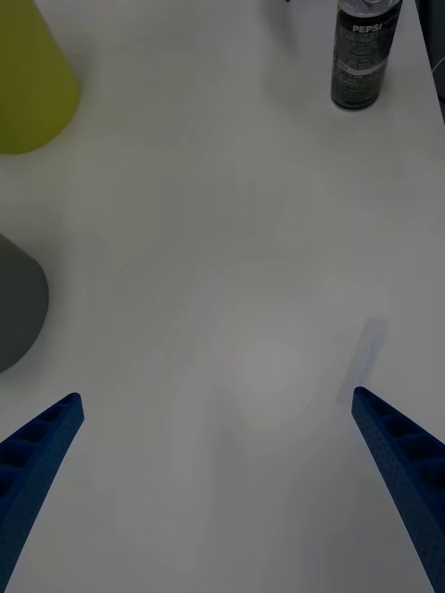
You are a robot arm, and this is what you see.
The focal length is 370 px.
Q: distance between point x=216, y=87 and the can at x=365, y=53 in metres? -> 0.194 m
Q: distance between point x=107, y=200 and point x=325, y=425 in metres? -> 0.350 m
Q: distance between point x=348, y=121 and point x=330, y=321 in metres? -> 0.233 m
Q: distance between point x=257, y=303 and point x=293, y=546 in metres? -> 0.209 m
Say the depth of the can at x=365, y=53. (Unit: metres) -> 0.342 m
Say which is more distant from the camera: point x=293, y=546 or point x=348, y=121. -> point x=348, y=121
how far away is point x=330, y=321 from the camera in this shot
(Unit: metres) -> 0.345 m
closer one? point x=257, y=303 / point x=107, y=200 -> point x=257, y=303
